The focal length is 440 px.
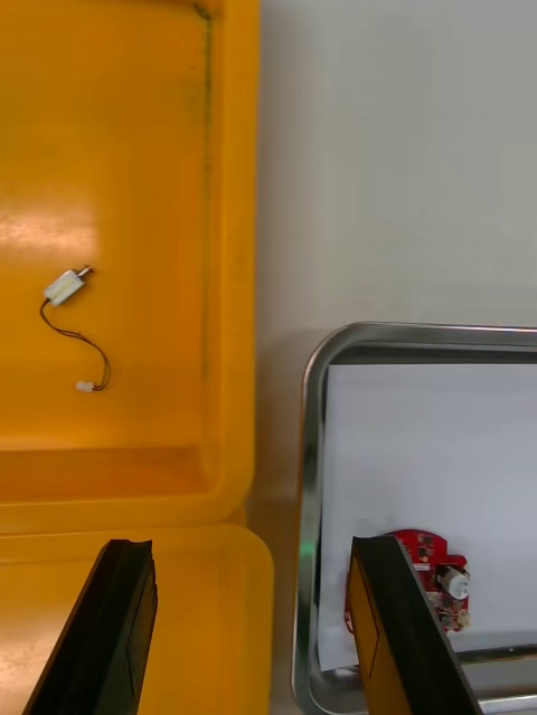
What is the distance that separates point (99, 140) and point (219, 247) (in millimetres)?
113

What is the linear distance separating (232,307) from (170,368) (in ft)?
0.264

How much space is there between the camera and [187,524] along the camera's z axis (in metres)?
0.212

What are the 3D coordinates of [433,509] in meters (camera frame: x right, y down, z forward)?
(0.122, 0.114, 0.304)

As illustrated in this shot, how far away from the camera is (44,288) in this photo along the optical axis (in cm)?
25.6

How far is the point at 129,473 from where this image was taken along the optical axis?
0.785ft

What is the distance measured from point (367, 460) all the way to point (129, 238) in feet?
0.683

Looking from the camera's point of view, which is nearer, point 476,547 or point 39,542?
point 39,542

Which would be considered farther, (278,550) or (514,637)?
(514,637)

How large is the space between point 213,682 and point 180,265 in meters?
0.274

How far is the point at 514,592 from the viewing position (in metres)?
0.319

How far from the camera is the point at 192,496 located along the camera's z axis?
0.212 meters

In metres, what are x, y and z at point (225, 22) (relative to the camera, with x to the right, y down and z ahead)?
(-0.015, -0.151, 0.202)

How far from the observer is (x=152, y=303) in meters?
0.266

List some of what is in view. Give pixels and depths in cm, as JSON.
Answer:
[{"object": "yellow bin", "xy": [111, 169], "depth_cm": 25.8}]

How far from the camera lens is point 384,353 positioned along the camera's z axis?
0.938 feet

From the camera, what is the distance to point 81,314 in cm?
26.0

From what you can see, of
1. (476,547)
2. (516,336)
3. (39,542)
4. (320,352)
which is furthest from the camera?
(476,547)
